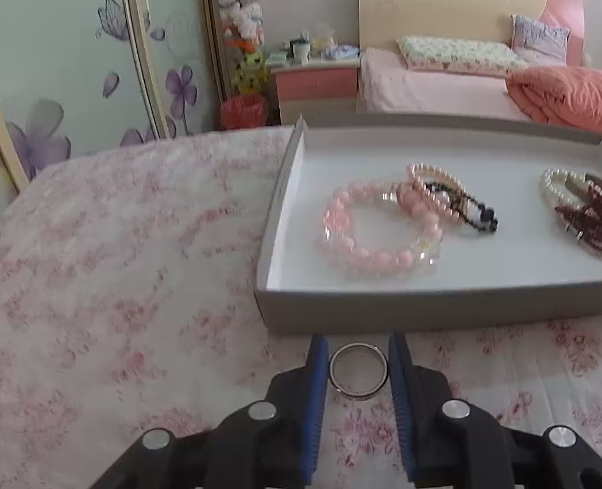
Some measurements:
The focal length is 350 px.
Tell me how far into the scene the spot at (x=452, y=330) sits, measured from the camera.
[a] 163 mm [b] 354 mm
a
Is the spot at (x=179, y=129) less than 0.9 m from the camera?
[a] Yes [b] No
b
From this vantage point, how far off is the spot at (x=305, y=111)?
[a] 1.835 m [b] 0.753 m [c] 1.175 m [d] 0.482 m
a
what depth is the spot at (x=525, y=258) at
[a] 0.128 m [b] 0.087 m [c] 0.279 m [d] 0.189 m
d
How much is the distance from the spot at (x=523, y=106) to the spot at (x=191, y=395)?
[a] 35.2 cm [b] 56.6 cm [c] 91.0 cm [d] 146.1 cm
d
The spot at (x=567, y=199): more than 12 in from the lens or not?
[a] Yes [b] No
b
